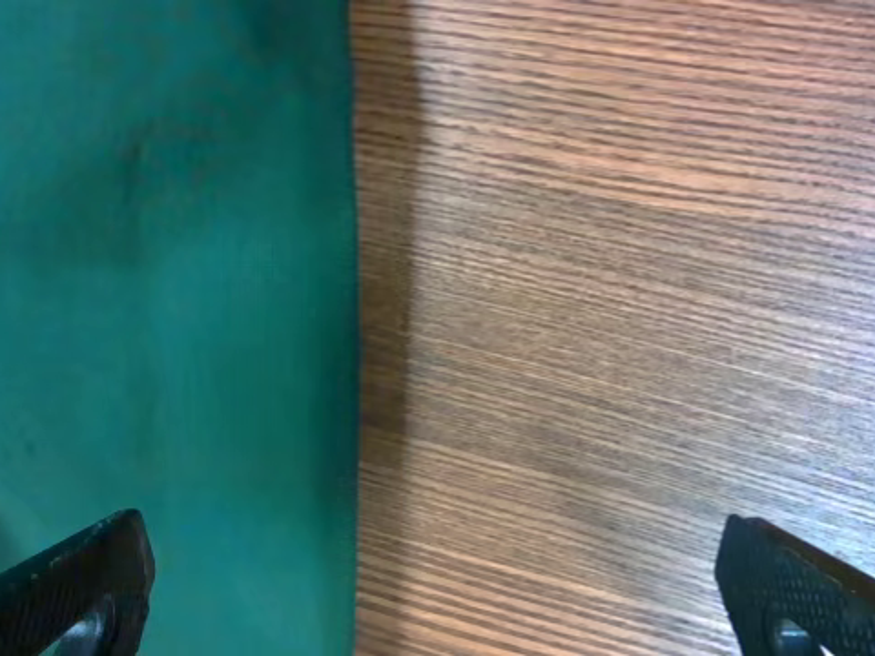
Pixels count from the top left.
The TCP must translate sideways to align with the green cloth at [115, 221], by 104 mm to the left.
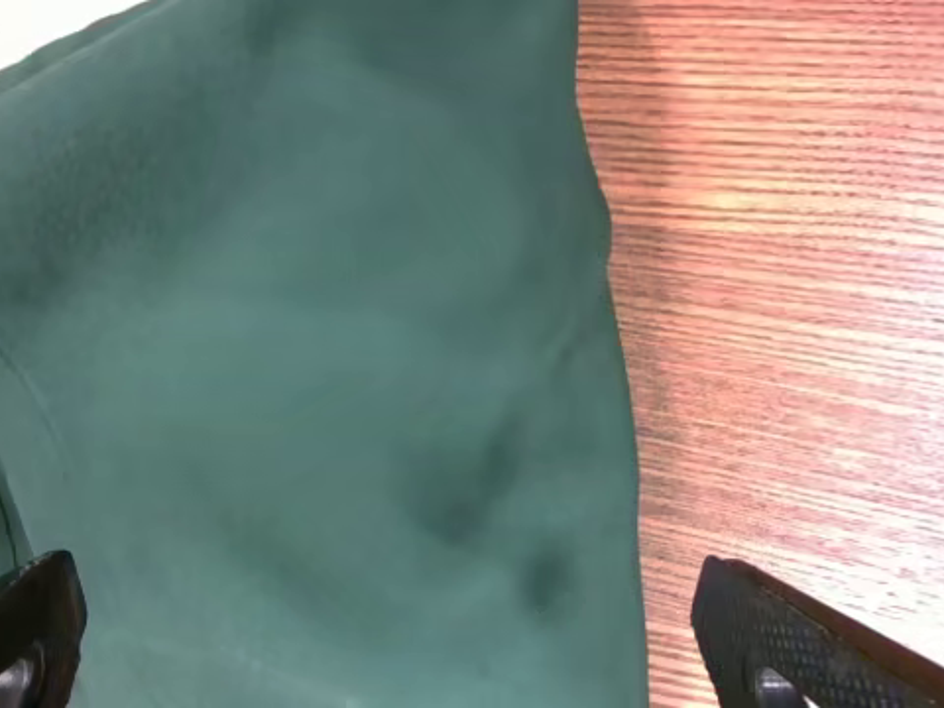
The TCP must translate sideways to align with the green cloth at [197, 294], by 64 mm to the left.
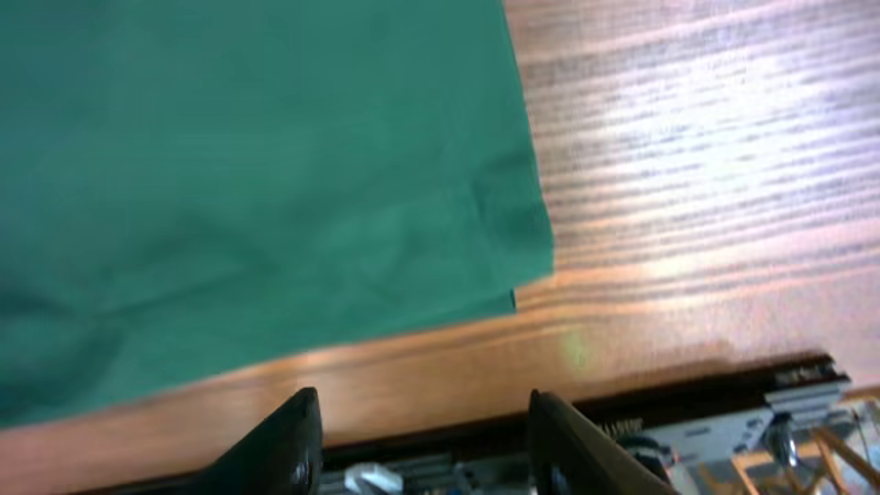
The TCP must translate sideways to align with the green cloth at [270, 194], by 62 mm to the left.
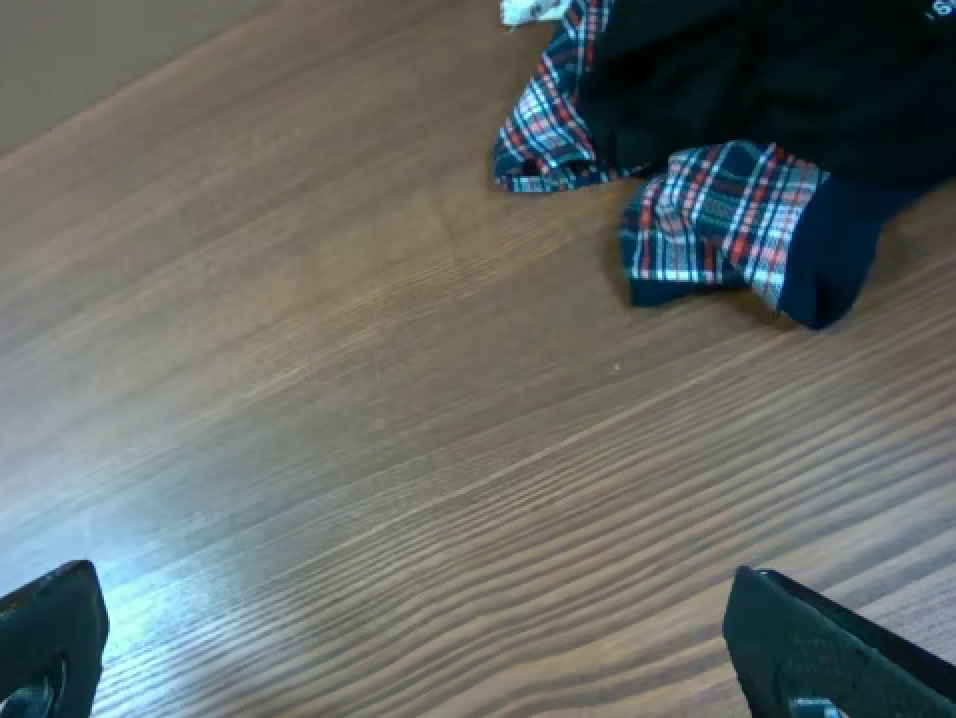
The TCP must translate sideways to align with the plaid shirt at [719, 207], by 165 mm to the right.
